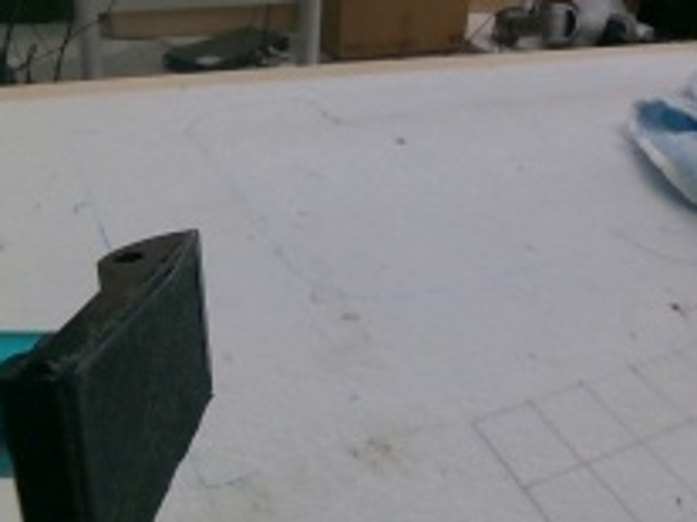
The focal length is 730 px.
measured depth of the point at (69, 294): 9.2 in
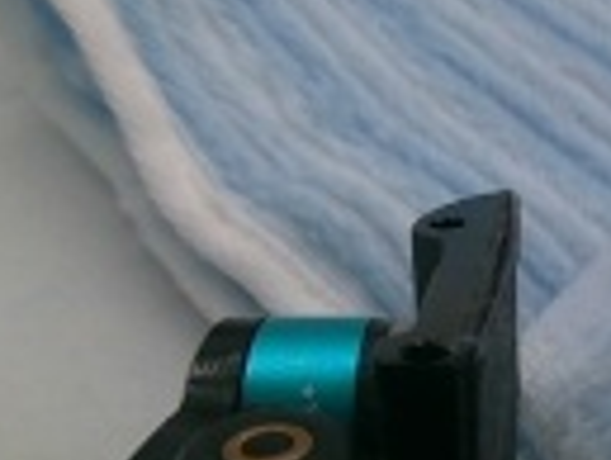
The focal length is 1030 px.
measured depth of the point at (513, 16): 6.4 in
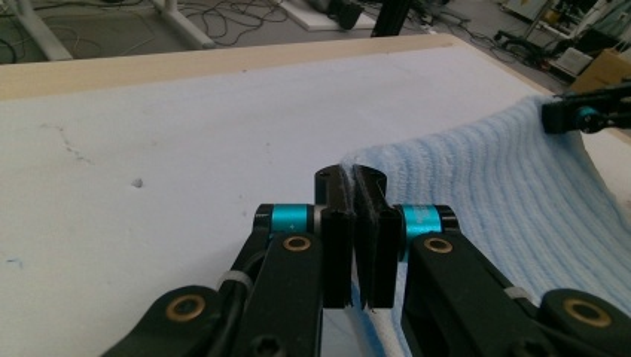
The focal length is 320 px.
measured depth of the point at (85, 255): 5.5 in
